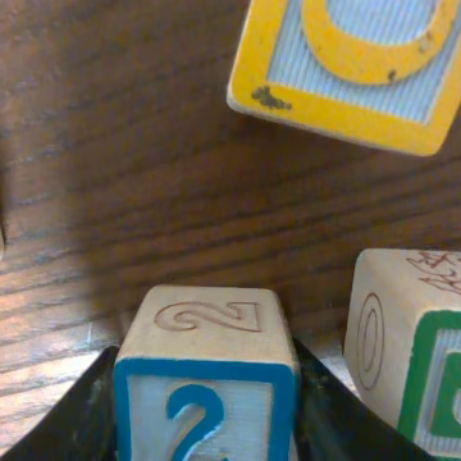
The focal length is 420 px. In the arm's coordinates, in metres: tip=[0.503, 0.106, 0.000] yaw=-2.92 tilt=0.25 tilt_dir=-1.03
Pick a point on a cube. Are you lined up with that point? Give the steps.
Cube: pixel (205, 370)
Spot straight below the gripper: (190, 381)
Offset right in the picture ~ 0.004 m
Offset up in the picture ~ 0.015 m
Picture right, in the arm's axes = (cos(yaw), sin(yaw)) = (cos(-2.92), sin(-2.92)) = (-0.976, -0.220)
Picture up, in the arm's axes = (-sin(yaw), cos(yaw)) = (0.220, -0.976)
Move = offset right * picture right + offset up * picture up = 0.004 * (-0.976, -0.220) + 0.015 * (0.220, -0.976) = (-0.001, -0.016) m
New position = tip + move = (0.503, 0.106) + (-0.001, -0.016) = (0.502, 0.090) m
Distance to move = sqrt((-0.001)**2 + (-0.016)**2) = 0.016 m
Lined up (within 0.02 m)? 0.016 < 0.02, so yes
